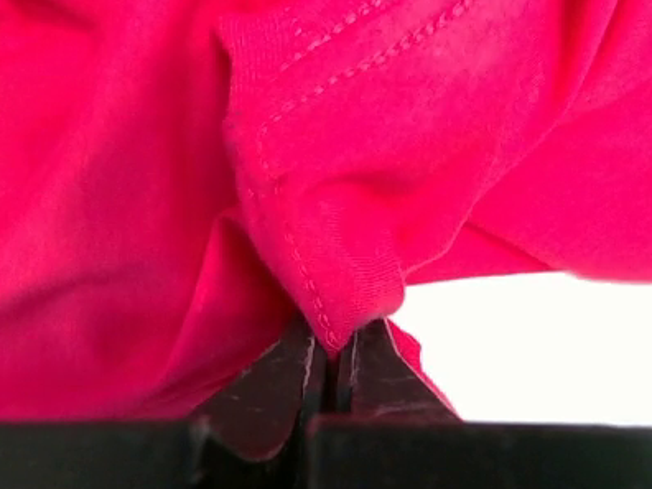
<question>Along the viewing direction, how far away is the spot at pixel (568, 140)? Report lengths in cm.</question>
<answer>15.0 centimetres</answer>
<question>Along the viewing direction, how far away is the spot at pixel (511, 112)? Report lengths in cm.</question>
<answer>13.7 centimetres</answer>
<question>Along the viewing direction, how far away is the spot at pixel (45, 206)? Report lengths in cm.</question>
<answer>13.9 centimetres</answer>
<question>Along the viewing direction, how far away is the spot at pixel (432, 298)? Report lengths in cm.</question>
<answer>16.7 centimetres</answer>
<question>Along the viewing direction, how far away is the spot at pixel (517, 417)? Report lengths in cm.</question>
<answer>17.7 centimetres</answer>
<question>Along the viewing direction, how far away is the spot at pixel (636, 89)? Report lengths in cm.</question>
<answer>14.8 centimetres</answer>
